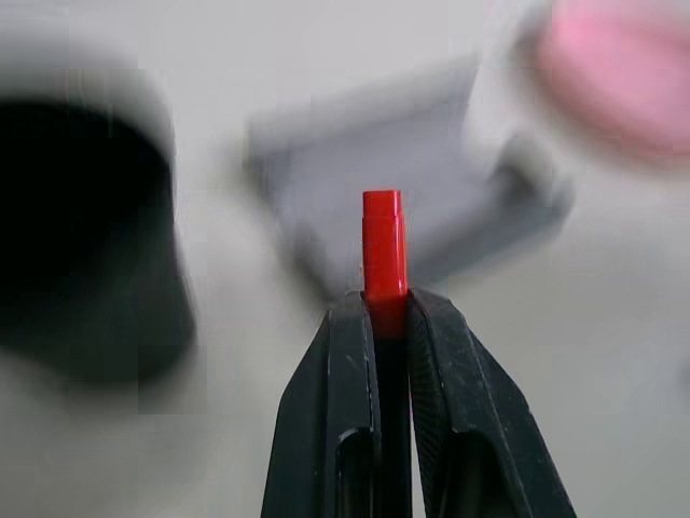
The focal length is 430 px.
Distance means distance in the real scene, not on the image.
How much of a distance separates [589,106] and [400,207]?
0.963 feet

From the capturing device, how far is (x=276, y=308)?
0.677 feet

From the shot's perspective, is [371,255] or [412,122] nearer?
[371,255]

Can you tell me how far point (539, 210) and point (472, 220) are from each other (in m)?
0.048

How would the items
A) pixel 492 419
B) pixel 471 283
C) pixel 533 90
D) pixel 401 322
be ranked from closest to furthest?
pixel 492 419 → pixel 401 322 → pixel 471 283 → pixel 533 90

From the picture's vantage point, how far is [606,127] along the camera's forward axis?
11.96 inches

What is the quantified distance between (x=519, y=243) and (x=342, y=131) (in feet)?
0.421

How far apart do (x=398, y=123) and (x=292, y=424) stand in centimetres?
25.3

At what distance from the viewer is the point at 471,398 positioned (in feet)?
0.201

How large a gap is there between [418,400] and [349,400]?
16mm

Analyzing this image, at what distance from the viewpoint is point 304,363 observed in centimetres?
7.1

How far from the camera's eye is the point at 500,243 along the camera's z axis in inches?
9.74

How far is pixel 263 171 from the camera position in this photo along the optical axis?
0.798ft

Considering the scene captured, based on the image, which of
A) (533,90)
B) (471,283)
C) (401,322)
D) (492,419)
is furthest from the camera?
(533,90)

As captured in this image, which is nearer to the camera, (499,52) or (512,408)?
(512,408)

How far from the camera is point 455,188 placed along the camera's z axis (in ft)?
0.861

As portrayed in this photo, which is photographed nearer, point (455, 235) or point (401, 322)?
point (401, 322)

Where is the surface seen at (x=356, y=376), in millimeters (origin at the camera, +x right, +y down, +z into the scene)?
(1, 17, 65)

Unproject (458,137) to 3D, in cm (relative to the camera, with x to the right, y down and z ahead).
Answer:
(7.5, -8.4, 28.6)

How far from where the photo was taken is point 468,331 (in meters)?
0.074

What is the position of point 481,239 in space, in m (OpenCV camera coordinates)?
(0.078, -0.013, 0.246)

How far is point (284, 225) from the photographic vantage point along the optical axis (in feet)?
0.750

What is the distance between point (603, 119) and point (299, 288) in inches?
10.39
